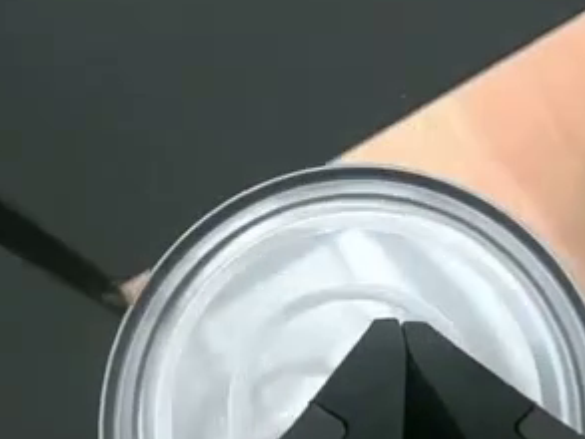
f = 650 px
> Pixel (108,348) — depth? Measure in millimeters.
188 millimeters.
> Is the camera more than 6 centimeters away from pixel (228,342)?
Yes.
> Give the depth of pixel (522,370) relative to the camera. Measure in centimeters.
10.4 centimeters.
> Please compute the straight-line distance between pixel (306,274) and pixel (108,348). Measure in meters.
0.095 meters.
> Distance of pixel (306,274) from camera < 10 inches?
Yes.
